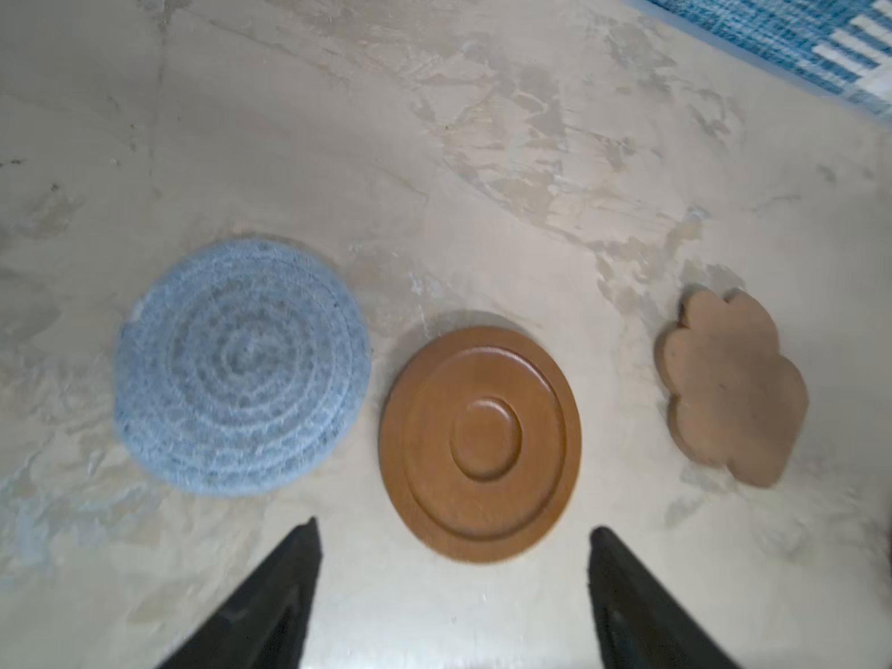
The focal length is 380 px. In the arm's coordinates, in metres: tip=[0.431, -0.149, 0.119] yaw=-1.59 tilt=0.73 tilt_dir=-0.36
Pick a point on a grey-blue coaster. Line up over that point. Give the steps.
Grey-blue coaster: at (243, 355)
Spot straight below the gripper: (392, 490)
Gap right in the picture ≈ -0.067 m
Gap up in the picture ≈ 0.056 m
Picture right, in the arm's axes = (cos(yaw), sin(yaw)) = (cos(-1.59), sin(-1.59)) = (-0.019, -1.000)
Picture up, in the arm's axes = (-sin(yaw), cos(yaw)) = (1.000, -0.019)
Move = gap right * picture right + gap up * picture up = -0.067 * (-0.019, -1.000) + 0.056 * (1.000, -0.019) = (0.057, 0.066) m
Goal = tip + move = (0.431, -0.149) + (0.057, 0.066) = (0.488, -0.083) m
Distance to move = sqrt(0.057^2 + 0.066^2) = 0.087 m
Already lined up (within 0.02 m)? 0.087 >= 0.02, so no
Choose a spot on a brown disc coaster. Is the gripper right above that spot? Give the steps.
Brown disc coaster: at (479, 434)
Spot straight below the gripper: (392, 490)
Gap right in the picture ≈ 0.046 m
Gap up in the picture ≈ 0.023 m
Picture right, in the arm's axes = (cos(yaw), sin(yaw)) = (cos(-1.59), sin(-1.59)) = (-0.019, -1.000)
Picture up, in the arm's axes = (-sin(yaw), cos(yaw)) = (1.000, -0.019)
Move = gap right * picture right + gap up * picture up = 0.046 * (-0.019, -1.000) + 0.023 * (1.000, -0.019) = (0.022, -0.046) m
Goal = tip + move = (0.431, -0.149) + (0.022, -0.046) = (0.453, -0.195) m
Distance to move = sqrt(0.022^2 + (-0.046)^2) = 0.051 m
Lined up (within 0.02 m)? 0.051 >= 0.02, so no
